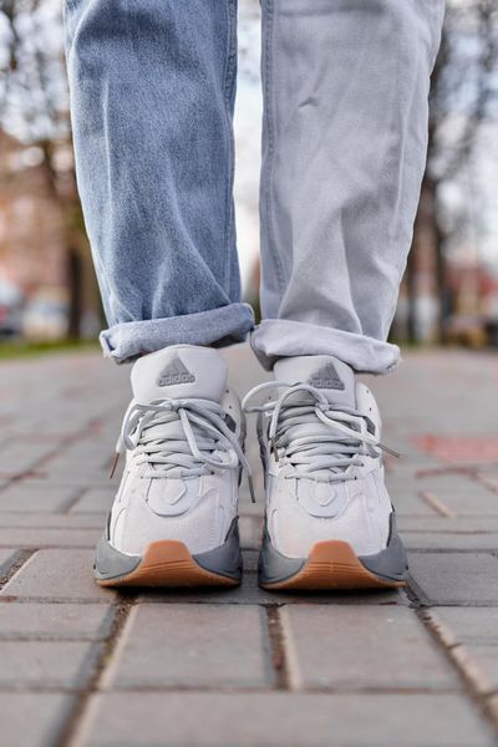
So which is larger, the rolled denim cuff at pixel [177, 331] or else the paving stone at pixel [280, 722]? The paving stone.
How wide does the pair of grey sneakers measure? Roughly is fine. Don't use digits. Twenty centimetres.
To pick up the sneaker at pixel [176, 477], how wide is it across? Roughly is fine. Don't use digits. Nine centimetres.
please estimate depth for the sneaker at pixel [176, 477]
Roughly is fine. Don't use digits. One hundred twelve centimetres.
